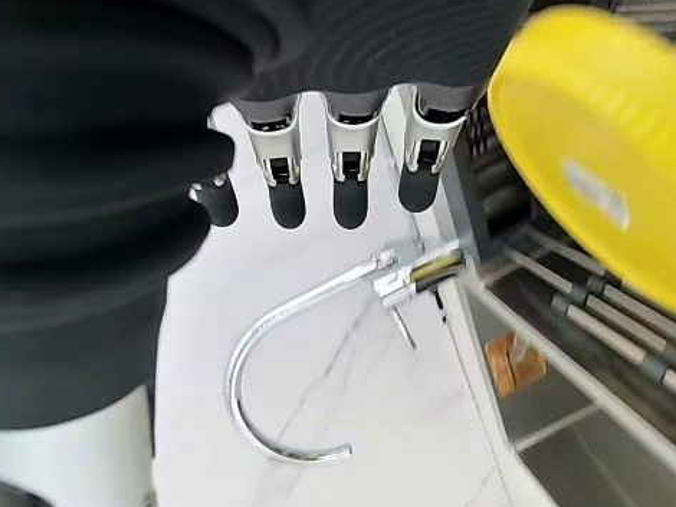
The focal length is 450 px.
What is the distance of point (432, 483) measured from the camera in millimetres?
701

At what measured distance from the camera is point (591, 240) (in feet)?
1.128

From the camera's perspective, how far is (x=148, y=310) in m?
0.066

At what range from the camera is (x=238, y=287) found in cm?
54.1

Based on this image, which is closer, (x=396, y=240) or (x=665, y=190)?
(x=665, y=190)

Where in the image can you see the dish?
(645, 181)

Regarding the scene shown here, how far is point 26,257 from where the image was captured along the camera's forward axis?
0.178 ft

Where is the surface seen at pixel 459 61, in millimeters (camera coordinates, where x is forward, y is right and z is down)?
(90, 24, -37)

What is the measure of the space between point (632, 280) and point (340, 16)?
0.337 meters

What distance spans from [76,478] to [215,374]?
52.4cm

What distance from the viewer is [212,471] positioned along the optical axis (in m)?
0.588

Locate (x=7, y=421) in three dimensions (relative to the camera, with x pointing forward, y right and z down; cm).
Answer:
(6.0, -4.4, 2.3)

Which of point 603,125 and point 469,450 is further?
point 469,450

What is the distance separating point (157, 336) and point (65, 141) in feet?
0.117

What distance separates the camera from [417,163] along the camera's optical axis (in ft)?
0.521

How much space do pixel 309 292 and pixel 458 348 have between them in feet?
0.781

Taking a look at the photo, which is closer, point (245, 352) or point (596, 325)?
point (596, 325)

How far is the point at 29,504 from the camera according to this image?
0.060 meters
